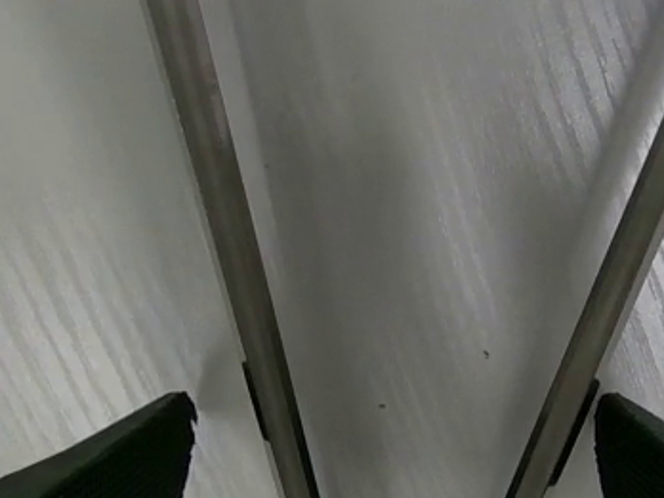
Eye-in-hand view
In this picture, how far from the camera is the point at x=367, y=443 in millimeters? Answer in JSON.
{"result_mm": 150}

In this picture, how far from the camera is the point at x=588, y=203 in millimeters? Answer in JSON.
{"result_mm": 134}

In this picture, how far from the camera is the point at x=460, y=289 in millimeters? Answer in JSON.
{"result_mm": 141}

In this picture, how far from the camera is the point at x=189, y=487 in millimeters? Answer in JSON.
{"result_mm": 159}

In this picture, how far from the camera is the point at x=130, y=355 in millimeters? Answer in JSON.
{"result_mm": 153}

